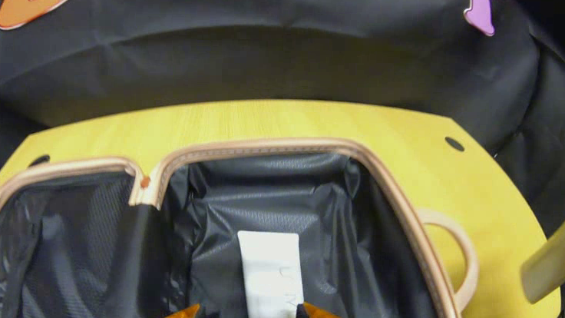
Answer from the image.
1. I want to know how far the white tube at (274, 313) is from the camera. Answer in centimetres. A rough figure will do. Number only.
16
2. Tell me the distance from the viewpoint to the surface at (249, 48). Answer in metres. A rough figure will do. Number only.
0.38
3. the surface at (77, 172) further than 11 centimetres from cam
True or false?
true
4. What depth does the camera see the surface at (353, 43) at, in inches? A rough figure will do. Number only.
16
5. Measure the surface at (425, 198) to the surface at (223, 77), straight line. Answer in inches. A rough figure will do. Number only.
16
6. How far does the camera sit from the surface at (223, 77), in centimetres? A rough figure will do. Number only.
41
